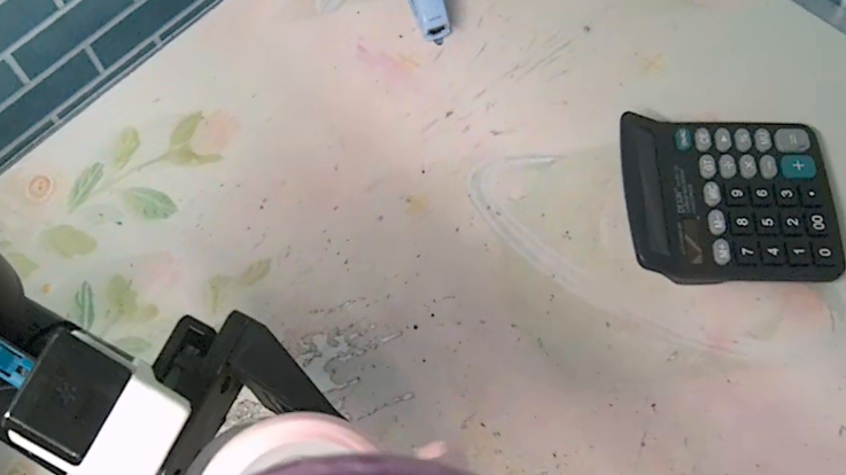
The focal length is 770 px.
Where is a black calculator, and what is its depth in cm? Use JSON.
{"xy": [724, 186], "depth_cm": 54.7}
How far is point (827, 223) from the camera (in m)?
0.54
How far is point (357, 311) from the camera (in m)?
0.58
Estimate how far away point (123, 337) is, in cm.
59.7
